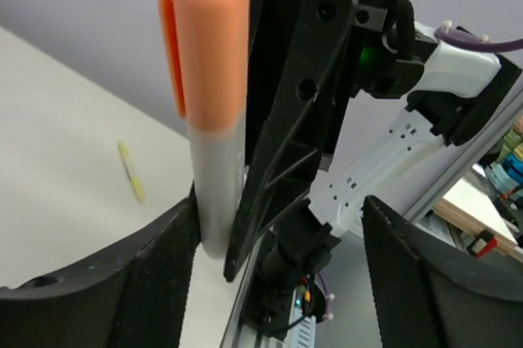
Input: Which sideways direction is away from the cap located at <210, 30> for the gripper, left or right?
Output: right
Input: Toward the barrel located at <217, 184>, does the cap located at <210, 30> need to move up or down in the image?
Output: down
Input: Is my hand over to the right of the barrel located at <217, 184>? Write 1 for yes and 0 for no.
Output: 1
